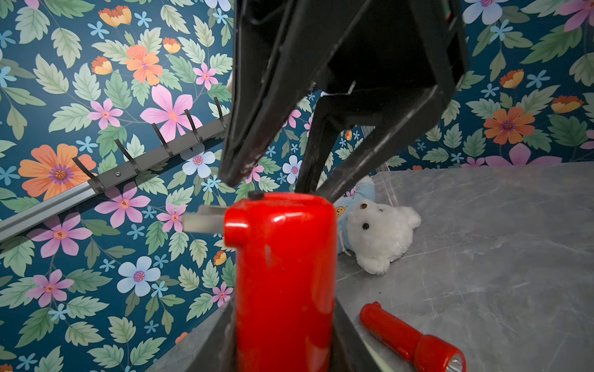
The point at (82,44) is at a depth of 43.1 centimeters.
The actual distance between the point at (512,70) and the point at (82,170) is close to 92.3 centimeters.
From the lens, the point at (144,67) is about 48.3 centimeters away.
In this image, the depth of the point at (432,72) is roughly 7.9 centimeters.
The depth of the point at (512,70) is 45.9 centimeters.
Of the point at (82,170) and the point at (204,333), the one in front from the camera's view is the point at (82,170).
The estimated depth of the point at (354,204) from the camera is 44.1 centimeters.
